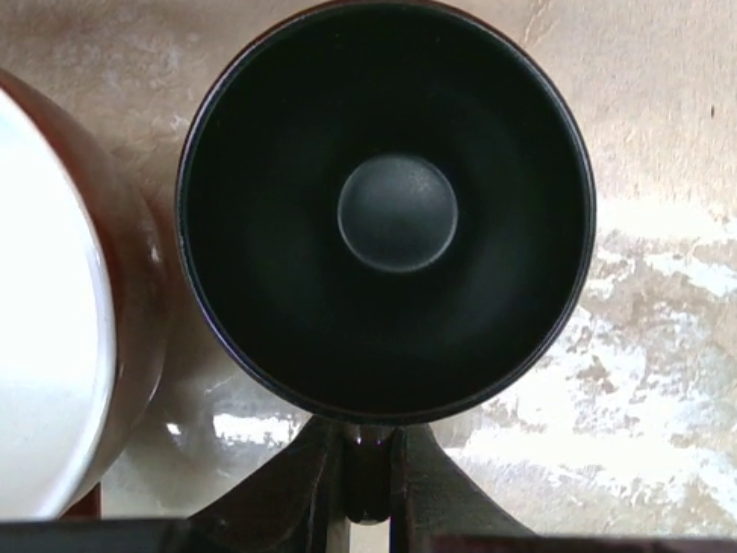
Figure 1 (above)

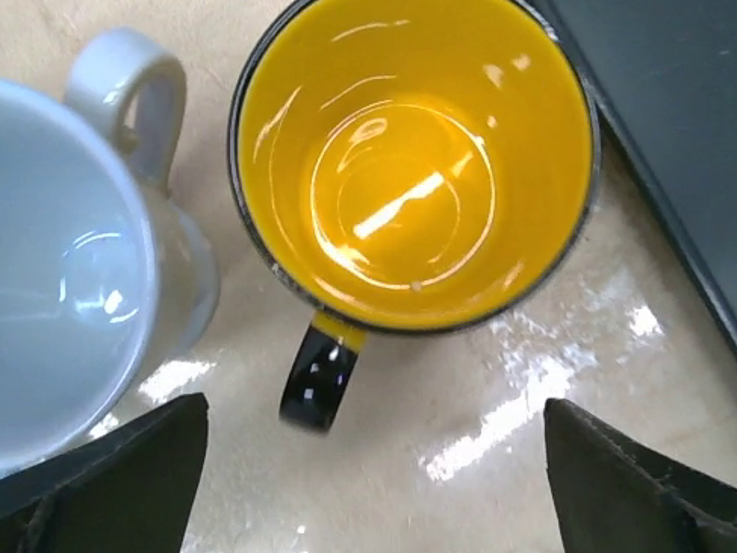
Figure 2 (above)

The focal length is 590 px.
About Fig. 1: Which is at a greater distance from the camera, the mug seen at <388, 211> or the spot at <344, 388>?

the mug seen at <388, 211>

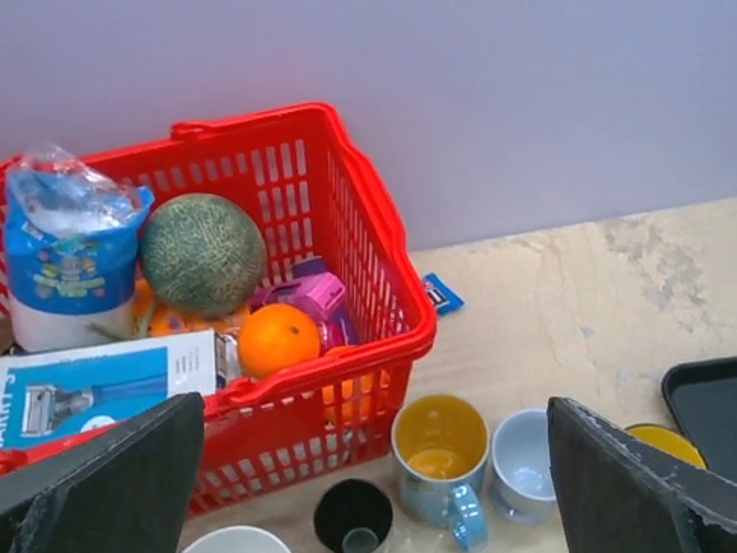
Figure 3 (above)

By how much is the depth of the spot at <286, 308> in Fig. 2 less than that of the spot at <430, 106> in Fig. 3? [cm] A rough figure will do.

42 cm

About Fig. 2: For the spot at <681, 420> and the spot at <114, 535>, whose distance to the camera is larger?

the spot at <681, 420>

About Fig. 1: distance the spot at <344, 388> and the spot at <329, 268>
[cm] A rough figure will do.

4 cm

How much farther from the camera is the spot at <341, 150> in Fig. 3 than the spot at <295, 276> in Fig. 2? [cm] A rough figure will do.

42 cm

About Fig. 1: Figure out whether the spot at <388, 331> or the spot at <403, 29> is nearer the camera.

the spot at <403, 29>

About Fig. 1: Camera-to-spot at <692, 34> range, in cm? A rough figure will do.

17 cm

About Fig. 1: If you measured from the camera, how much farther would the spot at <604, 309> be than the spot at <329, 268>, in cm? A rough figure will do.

4 cm

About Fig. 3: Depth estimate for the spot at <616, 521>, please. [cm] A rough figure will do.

10 cm

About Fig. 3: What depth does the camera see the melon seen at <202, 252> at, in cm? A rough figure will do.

54 cm

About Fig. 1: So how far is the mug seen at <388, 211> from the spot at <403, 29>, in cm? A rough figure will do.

5 cm

